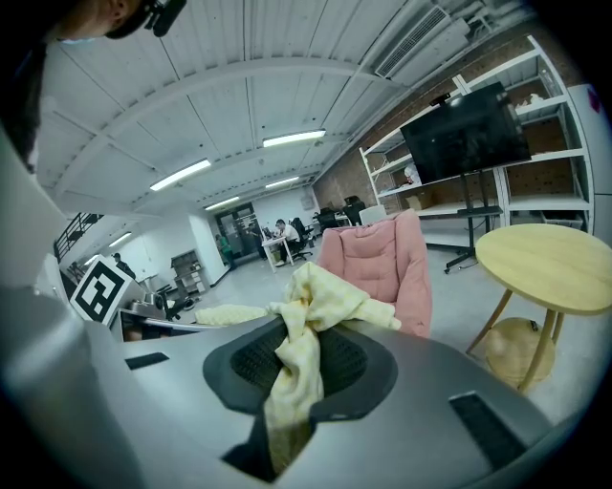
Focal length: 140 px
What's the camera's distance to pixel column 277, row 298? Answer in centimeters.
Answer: 221.6 centimeters.
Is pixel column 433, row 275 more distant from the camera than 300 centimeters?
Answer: No.
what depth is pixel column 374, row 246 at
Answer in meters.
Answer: 0.827 meters.
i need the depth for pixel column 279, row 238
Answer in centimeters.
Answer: 360.1 centimeters.
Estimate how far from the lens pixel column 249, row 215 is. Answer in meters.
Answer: 4.811 meters.
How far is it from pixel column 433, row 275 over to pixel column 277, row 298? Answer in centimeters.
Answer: 216.8 centimeters.
